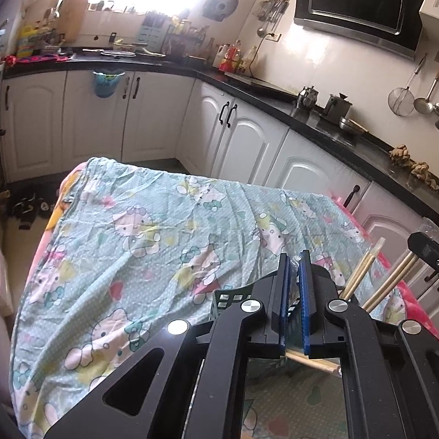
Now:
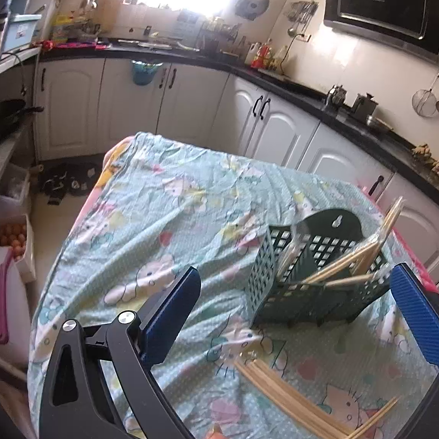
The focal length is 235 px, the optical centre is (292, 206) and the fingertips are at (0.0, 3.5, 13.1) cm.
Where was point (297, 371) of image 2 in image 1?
[268, 428]
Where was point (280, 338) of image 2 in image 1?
[247, 397]
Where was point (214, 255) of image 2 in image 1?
[168, 308]
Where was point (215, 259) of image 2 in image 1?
[170, 313]
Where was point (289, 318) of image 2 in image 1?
[256, 377]
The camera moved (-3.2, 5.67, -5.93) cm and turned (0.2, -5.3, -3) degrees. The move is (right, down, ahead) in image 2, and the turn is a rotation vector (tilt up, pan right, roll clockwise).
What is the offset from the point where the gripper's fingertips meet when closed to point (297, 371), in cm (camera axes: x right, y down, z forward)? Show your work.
In image 1: (268, 428)
Lens distortion: too large to triangulate
Estimated depth ≈ 24.5 cm
Right of the camera ≈ 0.7 cm
Down from the camera ≈ 21.0 cm
Offset = (right, down, depth) − fingertips = (0.7, 21.0, 24.5) − (0.0, 3.5, 13.1) = (0.7, 17.5, 11.4) cm
Would closing now pinch that exact spot? no
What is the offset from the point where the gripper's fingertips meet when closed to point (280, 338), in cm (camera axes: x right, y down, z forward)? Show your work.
In image 1: (247, 397)
Lens distortion: too large to triangulate
Estimated depth ≈ 27.6 cm
Right of the camera ≈ -1.6 cm
Down from the camera ≈ 17.5 cm
Offset = (right, down, depth) − fingertips = (-1.6, 17.5, 27.6) − (0.0, 3.5, 13.1) = (-1.6, 14.0, 14.5) cm
Would closing now pinch that exact spot? no
